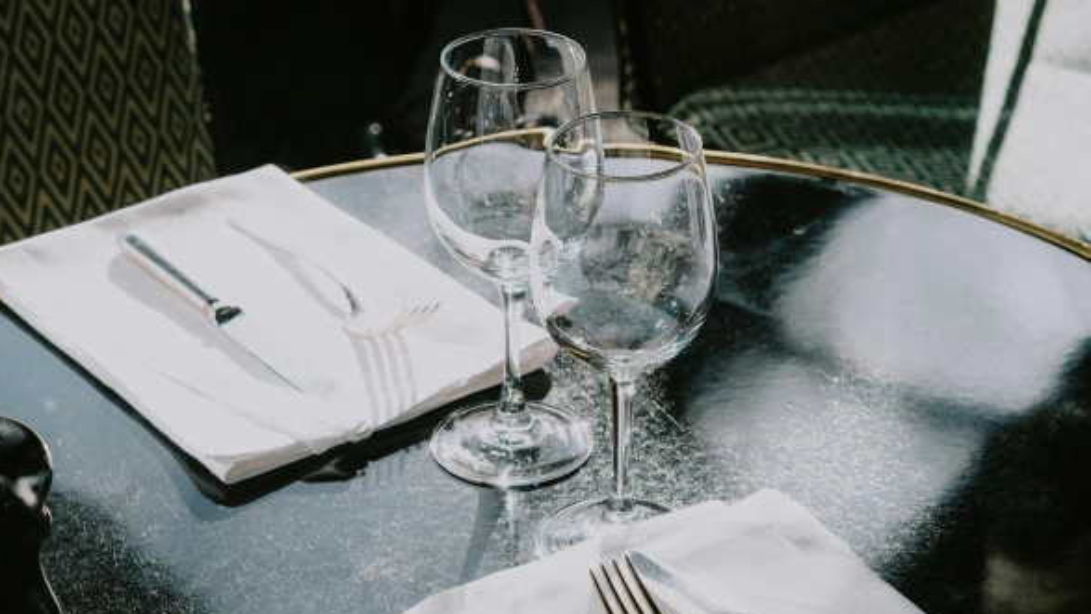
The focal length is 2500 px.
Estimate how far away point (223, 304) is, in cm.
114.2
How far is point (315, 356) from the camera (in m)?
1.11
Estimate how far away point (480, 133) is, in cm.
102.3
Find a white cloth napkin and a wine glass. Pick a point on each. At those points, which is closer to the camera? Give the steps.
White cloth napkin: at (268, 294), depth ~ 116.2 cm
Wine glass: at (495, 227), depth ~ 102.9 cm
Compare the depths: 102.9 < 116.2
Answer: wine glass
